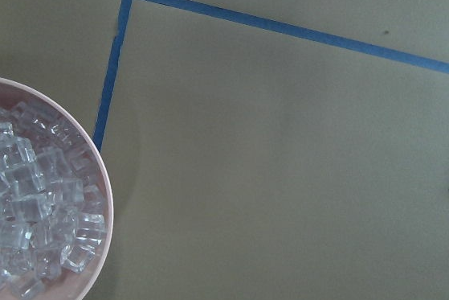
Which side of the frame, right or left, is free of the ice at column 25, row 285?
Answer:
right
Starting from the middle of the photo, should the arm slide left or right to avoid the ice?
Answer:
right
